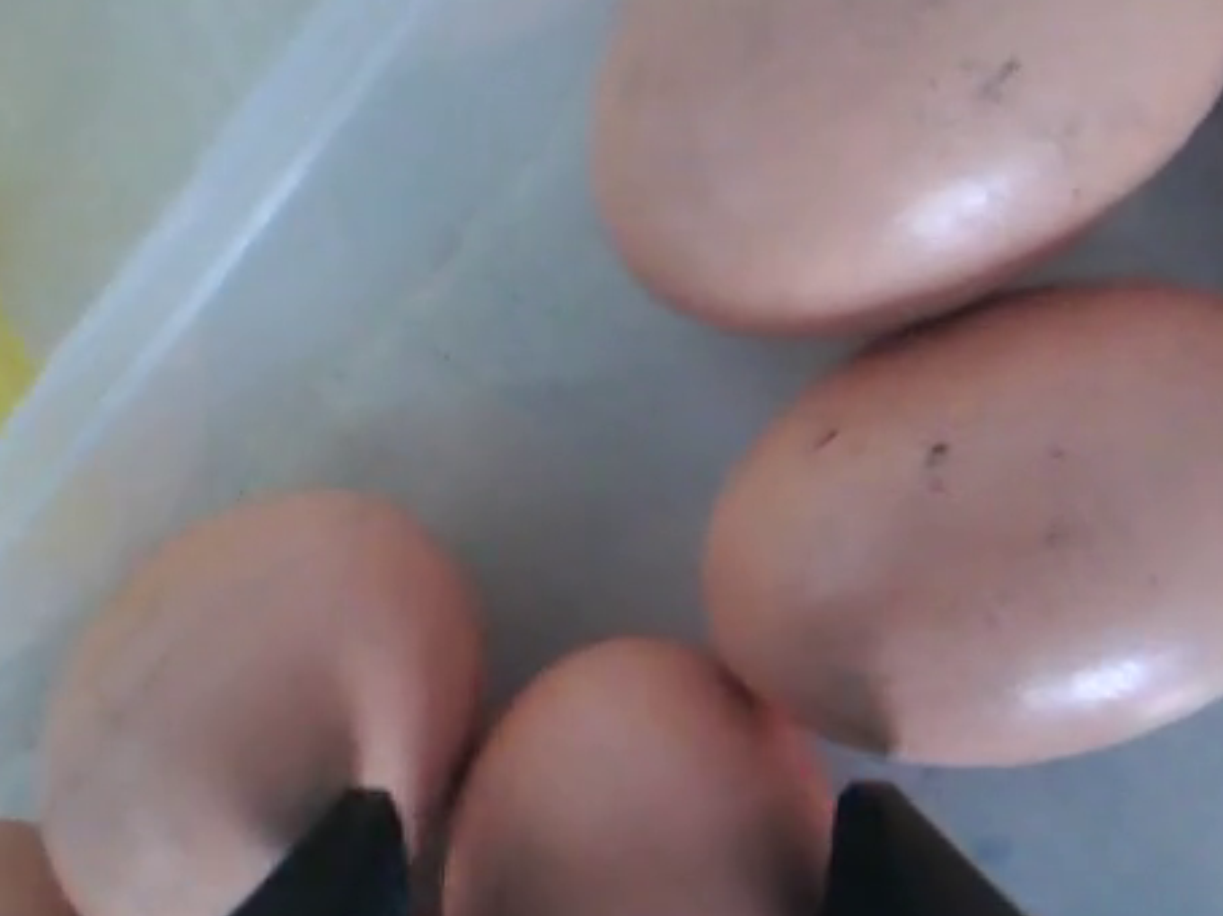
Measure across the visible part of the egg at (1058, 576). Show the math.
True span ≈ 3.7 cm
Edge pixels: (959, 316), (1121, 739)
Span in pixels = √((1121 − 959)² + (739 − 316)²) = 453 px
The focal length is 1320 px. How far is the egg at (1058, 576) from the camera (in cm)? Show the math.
Distance = focal length × true span / span in pixels = 1320 × 3.7 / 453 = 10.8 cm
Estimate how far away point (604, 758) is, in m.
0.119
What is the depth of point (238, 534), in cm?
13.6
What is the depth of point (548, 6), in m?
0.142
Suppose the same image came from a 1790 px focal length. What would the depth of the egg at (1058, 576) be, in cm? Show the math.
Distance = focal length × true span / span in pixels = 1790 × 3.7 / 453 = 14.6 cm
